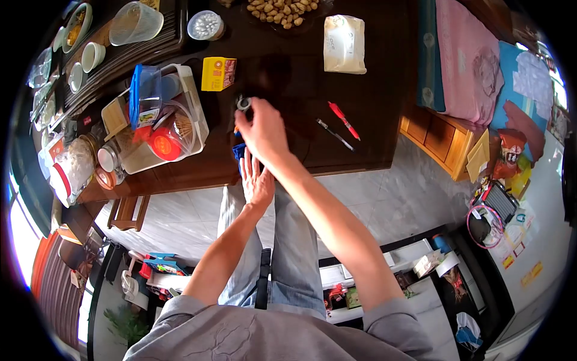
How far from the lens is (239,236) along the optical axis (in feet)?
1.304

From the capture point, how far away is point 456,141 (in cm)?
58.1

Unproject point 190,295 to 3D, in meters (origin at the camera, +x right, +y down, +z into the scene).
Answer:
(-0.178, 0.197, 0.233)

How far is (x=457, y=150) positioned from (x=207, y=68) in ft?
3.099

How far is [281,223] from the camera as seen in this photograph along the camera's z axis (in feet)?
2.134

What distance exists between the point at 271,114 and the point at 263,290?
16.36 inches

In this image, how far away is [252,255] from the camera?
1.822ft

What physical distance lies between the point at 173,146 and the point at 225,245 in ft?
0.784

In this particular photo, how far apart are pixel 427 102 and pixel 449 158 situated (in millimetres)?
297

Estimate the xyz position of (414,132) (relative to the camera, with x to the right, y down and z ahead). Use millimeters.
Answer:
(696, -275, 895)

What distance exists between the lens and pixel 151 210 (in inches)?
53.84

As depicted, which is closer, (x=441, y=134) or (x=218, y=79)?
(x=218, y=79)

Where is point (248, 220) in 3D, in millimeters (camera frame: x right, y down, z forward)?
(-118, 102, 451)

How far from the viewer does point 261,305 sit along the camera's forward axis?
377mm

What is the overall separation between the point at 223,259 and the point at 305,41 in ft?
2.899

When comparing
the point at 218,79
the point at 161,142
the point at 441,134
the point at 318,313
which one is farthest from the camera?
the point at 441,134

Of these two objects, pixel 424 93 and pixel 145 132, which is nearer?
pixel 145 132

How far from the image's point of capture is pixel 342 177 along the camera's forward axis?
51.18 inches

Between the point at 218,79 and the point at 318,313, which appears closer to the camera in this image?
the point at 218,79

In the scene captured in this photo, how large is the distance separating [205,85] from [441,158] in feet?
3.245

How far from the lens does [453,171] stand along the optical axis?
2.083ft

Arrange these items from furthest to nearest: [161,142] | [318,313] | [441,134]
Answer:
[441,134], [318,313], [161,142]

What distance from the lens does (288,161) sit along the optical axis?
0.305 m
